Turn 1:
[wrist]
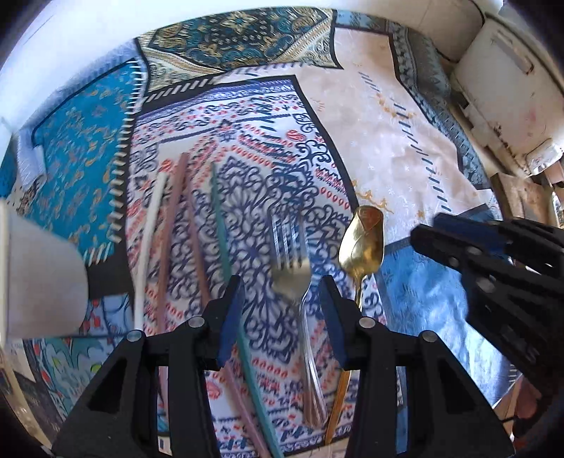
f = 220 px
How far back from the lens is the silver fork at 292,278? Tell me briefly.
It's roughly 13.4 cm from the lens.
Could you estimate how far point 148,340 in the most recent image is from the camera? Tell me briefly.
It's roughly 6.7 cm from the lens.
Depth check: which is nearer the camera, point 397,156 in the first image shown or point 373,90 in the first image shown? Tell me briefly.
Point 397,156 in the first image shown, I think.
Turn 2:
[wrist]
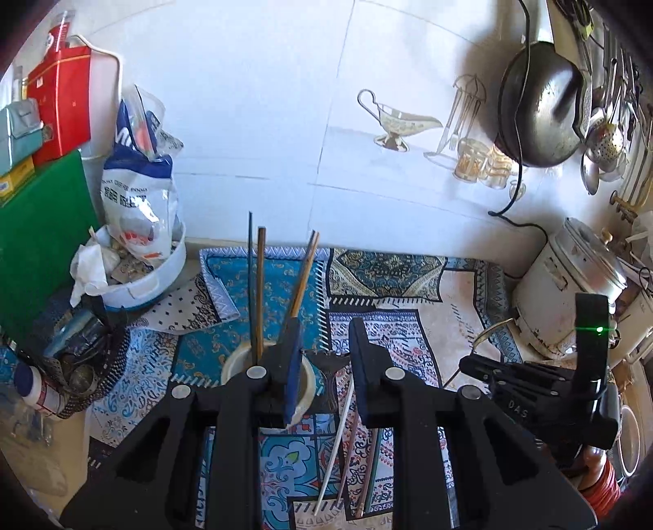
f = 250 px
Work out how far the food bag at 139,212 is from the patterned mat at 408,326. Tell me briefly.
That's roughly 45.0 cm.
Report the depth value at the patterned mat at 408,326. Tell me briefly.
That's 41.6 cm.
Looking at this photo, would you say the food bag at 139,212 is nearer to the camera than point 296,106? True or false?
true
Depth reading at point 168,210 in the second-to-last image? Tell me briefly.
The depth is 13.6 cm.
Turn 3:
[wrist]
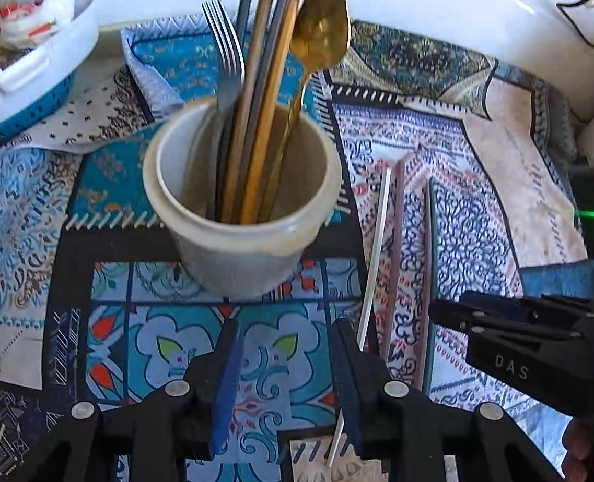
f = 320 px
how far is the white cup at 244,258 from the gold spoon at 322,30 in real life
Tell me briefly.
11.7 cm or so.
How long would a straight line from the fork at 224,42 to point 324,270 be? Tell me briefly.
Roughly 15.7 cm in a straight line.
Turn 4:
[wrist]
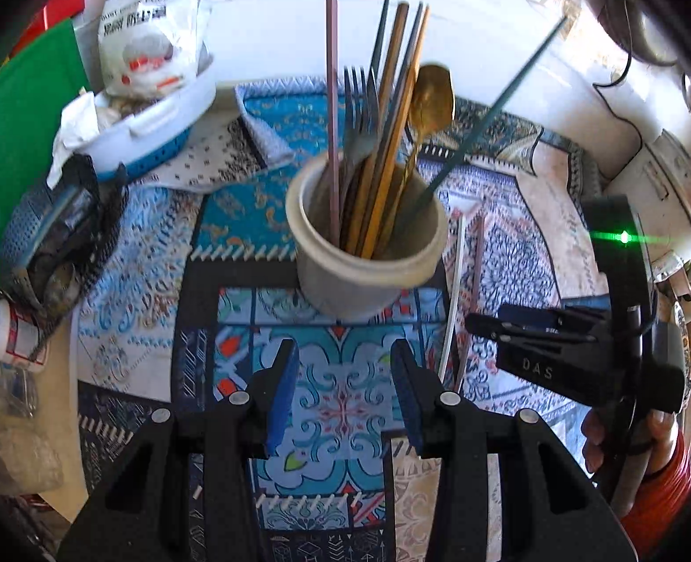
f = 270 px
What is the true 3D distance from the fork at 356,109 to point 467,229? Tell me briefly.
Roughly 18.5 cm.
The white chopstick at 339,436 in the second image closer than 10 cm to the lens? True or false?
false
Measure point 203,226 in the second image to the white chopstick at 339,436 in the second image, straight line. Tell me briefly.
Somewhere around 39.5 cm.
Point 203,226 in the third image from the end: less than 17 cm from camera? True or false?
false
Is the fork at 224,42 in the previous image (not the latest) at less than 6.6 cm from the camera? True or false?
false
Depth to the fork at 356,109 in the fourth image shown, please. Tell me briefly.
Roughly 13.9 cm from the viewpoint.
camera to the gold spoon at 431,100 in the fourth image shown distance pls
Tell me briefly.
Depth: 13.2 cm.
